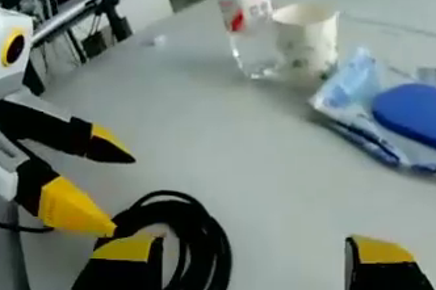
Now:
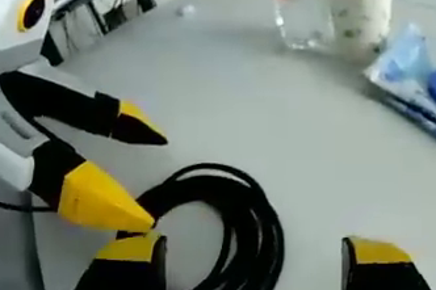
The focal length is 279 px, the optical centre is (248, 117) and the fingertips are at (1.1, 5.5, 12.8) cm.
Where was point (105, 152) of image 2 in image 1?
[79, 171]
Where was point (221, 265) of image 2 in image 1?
[179, 275]
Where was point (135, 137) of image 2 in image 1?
[106, 156]
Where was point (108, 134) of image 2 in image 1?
[83, 154]
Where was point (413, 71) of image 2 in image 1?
[358, 95]
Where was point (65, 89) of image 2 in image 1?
[44, 115]
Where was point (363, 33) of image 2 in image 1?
[309, 62]
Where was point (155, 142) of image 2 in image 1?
[124, 160]
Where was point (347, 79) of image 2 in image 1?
[295, 106]
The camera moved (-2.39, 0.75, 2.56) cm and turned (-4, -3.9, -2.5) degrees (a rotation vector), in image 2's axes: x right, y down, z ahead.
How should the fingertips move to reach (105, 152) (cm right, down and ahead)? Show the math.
In image 1: (79, 171)
Lens distortion: too large to triangulate
Estimated depth: about 24.9 cm
Right of the camera: about -14.1 cm
Down from the camera: about 3.5 cm
Offset = (right, down, depth) - fingertips = (-14.1, 3.5, 24.9) - (1.1, 5.5, 12.8) = (-15.2, -2.0, 12.1) cm
Between the fingers? no
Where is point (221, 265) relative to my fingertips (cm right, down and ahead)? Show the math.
In image 1: (179, 275)
Lens distortion: too large to triangulate
Estimated depth: about 13.6 cm
Right of the camera: about -1.5 cm
Down from the camera: about 8.1 cm
Offset = (right, down, depth) - fingertips = (-1.5, 8.1, 13.6) - (1.1, 5.5, 12.8) = (-2.6, 2.6, 0.8) cm
Between the fingers? no
